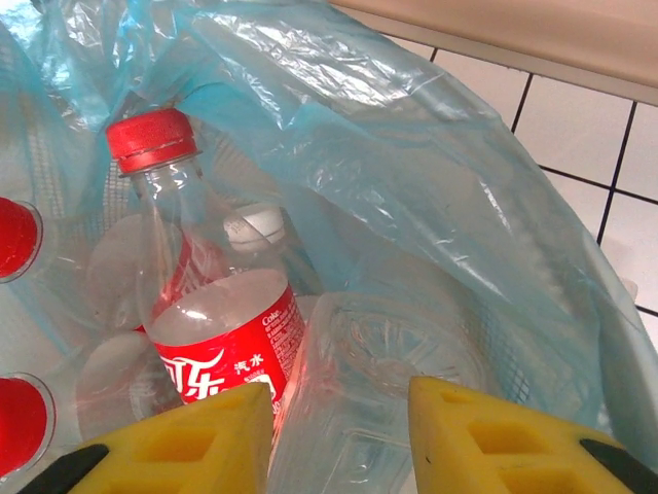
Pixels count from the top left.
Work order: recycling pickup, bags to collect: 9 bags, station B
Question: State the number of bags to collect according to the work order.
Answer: The work order lists 9 bags to collect.

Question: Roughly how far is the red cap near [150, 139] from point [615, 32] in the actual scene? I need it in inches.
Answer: 17.4

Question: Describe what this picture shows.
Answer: A yellow two-fingered gripper reaches into a translucent blue plastic bag holding empty plastic bottles and a clear plastic container, with a white tiled surface beside it.

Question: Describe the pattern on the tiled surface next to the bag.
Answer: It is a grid of white tiles separated by dark lines.

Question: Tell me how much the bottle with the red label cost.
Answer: Can't tell from the photo.

